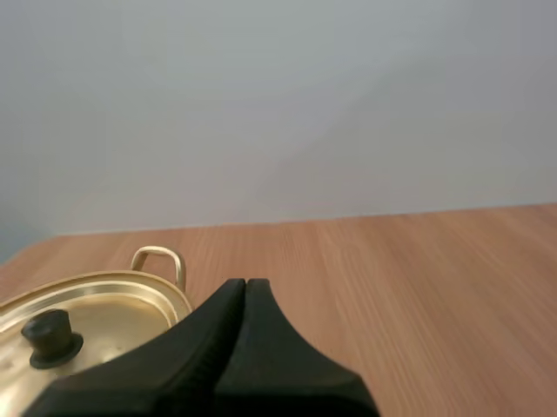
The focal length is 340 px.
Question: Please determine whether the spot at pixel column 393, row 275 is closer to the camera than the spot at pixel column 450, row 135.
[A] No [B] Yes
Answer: B

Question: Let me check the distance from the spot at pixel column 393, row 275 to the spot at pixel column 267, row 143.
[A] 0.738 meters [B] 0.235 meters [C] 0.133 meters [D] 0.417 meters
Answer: B

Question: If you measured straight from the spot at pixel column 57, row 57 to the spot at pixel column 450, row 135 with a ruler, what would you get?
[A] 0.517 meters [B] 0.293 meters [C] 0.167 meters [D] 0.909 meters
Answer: A

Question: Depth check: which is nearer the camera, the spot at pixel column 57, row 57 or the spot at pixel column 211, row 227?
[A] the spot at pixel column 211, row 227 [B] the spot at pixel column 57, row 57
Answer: B

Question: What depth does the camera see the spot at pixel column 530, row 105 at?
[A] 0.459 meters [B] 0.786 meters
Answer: A

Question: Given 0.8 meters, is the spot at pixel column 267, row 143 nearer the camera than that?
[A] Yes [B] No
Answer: A

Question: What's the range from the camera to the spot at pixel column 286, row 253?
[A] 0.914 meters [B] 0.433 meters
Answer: B

